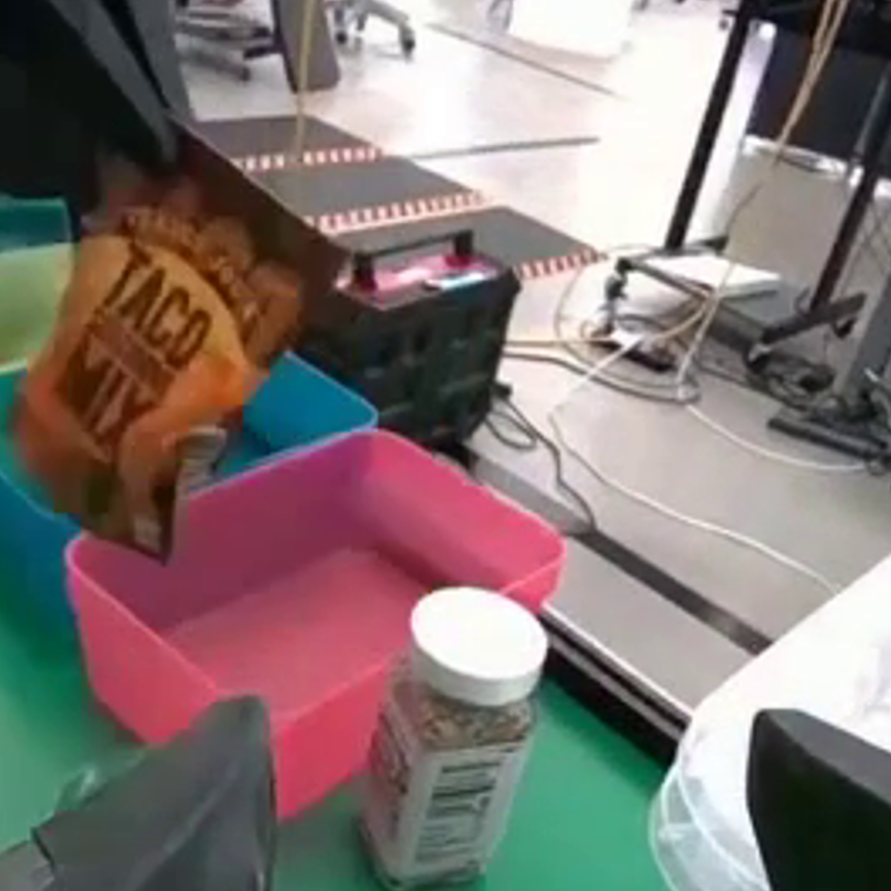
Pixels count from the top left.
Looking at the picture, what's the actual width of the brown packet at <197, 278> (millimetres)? Best guess: 61 millimetres.
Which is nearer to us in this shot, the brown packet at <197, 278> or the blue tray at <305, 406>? That would be the brown packet.
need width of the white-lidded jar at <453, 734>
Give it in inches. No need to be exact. It measures about 2 inches.
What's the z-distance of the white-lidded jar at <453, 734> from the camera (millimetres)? 355 millimetres, roughly.
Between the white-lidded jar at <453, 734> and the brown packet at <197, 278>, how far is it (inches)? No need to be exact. Around 6 inches.
